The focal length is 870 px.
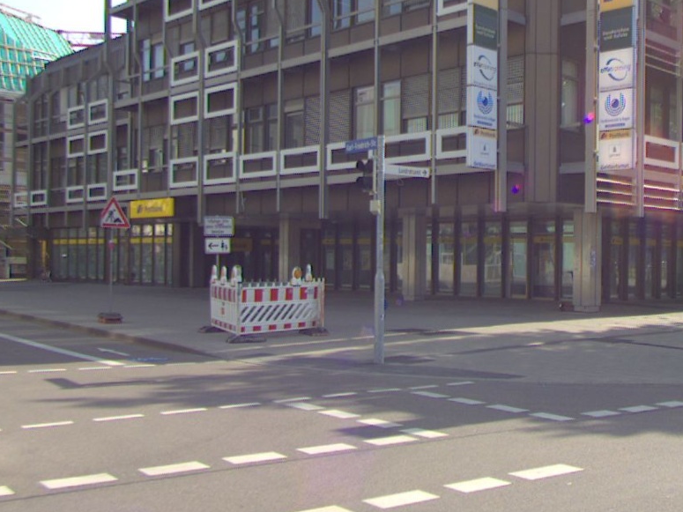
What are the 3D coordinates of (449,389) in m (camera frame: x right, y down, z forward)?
(1.41, 1.68, 11.29)

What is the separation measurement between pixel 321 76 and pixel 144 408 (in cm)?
2041

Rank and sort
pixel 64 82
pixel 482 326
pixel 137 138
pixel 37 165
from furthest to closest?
pixel 37 165 > pixel 64 82 > pixel 137 138 > pixel 482 326

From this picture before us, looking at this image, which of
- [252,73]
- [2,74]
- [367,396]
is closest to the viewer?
[367,396]

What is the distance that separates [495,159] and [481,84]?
1953 millimetres

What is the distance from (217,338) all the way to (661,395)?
31.1 ft

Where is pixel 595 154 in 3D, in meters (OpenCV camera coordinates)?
(6.83, -2.61, 22.93)

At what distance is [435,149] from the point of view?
25.0m

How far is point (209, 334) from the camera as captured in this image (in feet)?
61.0

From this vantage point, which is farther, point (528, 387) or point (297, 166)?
point (297, 166)

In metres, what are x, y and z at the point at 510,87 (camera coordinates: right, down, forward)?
(4.79, -4.57, 24.31)

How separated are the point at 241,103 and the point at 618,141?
15.3 metres

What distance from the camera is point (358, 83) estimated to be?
29401 mm

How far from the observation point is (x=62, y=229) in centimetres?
5484

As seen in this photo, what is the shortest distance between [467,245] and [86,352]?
20921 millimetres

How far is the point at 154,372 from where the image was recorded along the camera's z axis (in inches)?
518

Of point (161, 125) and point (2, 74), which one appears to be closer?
point (161, 125)

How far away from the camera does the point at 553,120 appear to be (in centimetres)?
2368

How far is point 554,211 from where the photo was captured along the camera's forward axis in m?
31.3

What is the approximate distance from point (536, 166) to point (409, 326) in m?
6.49

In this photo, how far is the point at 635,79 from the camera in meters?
22.0

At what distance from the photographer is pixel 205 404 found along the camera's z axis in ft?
32.8

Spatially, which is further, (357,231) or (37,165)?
(37,165)
